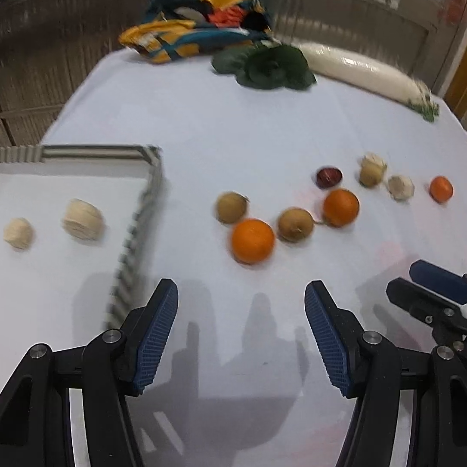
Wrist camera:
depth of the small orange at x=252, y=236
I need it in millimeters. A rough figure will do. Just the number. 176
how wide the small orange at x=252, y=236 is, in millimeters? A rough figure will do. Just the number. 30
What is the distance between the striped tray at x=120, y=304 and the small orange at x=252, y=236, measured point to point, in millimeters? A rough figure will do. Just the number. 94
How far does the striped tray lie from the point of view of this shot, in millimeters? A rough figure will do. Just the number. 136
